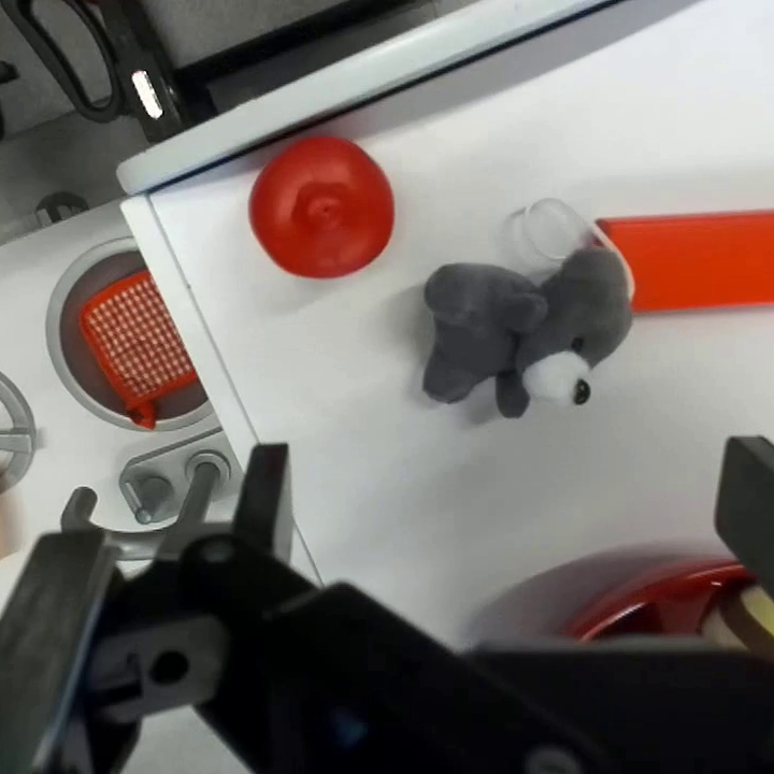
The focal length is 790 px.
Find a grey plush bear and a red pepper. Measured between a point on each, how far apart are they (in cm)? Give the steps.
Grey plush bear: at (486, 327), depth ≈ 23.6 cm
Red pepper: at (321, 208), depth ≈ 21.0 cm
Gap across the image ≈ 5.6 cm
Depth gap = 23.6 − 21.0 = 2.6 cm
Distance = √(gap across the image² + depth gap²) = √(5.6² + 2.6²) = 6.2 cm
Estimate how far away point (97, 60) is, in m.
0.353
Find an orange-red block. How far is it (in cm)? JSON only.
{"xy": [755, 258], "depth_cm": 24.8}
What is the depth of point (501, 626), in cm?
29.8
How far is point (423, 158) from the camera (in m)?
0.250
